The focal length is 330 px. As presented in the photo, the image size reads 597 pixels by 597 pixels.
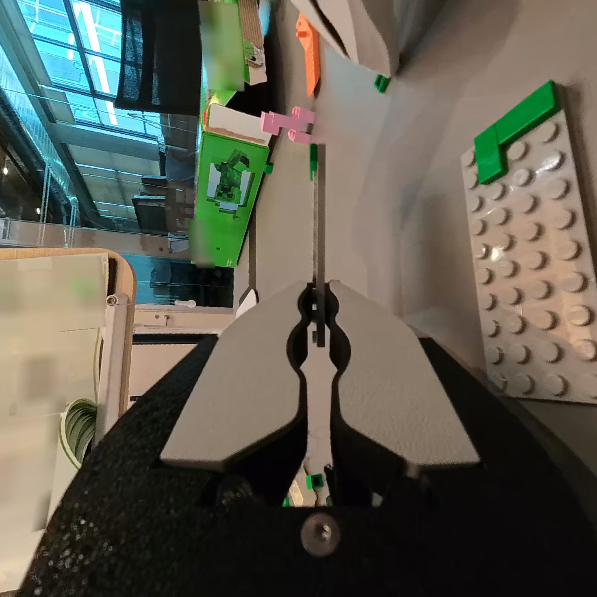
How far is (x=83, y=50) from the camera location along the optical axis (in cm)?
445.5

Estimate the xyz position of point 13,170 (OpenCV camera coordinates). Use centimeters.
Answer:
(-365.8, -164.3, 456.6)

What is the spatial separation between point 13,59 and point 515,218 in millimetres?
5828

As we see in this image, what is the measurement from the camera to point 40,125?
4775 mm

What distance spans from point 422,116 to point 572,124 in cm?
6.7

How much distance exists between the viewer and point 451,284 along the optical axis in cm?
11.6

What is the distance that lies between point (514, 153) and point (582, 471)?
0.279 feet

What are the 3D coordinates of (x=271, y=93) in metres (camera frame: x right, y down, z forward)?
(-0.029, -0.246, 0.405)

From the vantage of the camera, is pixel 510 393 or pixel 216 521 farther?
pixel 510 393

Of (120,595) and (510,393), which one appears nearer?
(120,595)

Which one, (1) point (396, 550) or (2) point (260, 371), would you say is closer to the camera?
(1) point (396, 550)

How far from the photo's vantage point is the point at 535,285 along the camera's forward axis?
8.3cm

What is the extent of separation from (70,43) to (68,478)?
19.097 ft

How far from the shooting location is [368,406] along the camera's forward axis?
7.3 centimetres

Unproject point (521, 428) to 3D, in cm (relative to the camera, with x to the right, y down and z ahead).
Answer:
(4.8, 2.8, 6.6)

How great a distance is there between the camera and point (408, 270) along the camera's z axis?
0.140m

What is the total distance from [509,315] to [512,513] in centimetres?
5.4

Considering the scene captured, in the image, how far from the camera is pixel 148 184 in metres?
5.213

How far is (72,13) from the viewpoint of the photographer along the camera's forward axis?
4.102 m

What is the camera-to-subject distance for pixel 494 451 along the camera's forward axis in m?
0.062

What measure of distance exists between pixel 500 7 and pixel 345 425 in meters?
0.137
